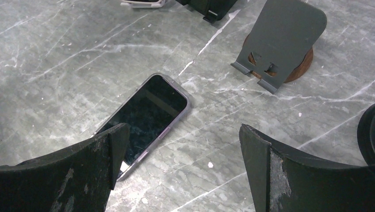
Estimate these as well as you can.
To line up with the dark phone at (150, 110), the gripper must shift left.
For the fingertips to be even with the dark phone at (150, 110), the arm must advance 82 millimetres.
